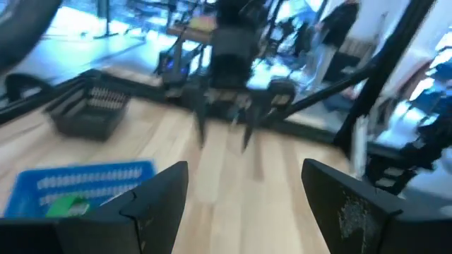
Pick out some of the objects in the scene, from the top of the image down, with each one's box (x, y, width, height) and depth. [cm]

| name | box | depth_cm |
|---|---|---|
| black plastic basket | [46, 76, 85, 65] | 51.7 |
| blue plastic basket | [4, 161, 151, 57] | 27.2 |
| green object | [46, 195, 44, 22] | 28.3 |

